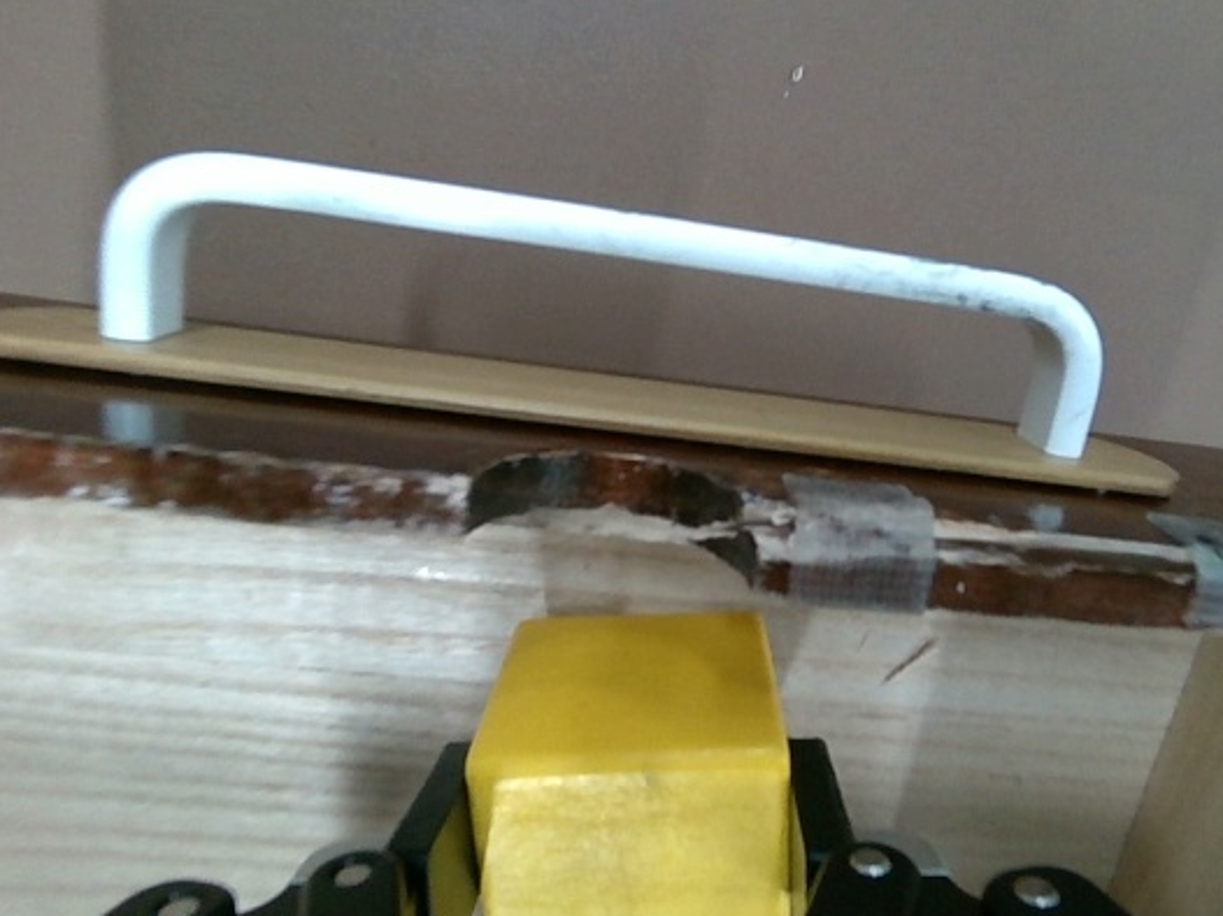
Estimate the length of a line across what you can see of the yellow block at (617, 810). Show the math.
Real size ~ 4.9 cm
Edge pixels: (473, 814), (789, 806)
Size in pixels = sqrt((789 - 473)**2 + (814 - 806)**2) = 316 px
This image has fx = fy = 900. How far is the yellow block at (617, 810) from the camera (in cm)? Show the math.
Depth = focal length * real size / size in pixels = 900 * 4.9 / 316 = 14.0 cm
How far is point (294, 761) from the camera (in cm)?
19.8
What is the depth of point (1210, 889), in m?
0.203
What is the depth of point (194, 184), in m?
0.131
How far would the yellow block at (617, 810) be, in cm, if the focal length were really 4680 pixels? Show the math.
Depth = focal length * real size / size in pixels = 4680 * 4.9 / 316 = 72.6 cm
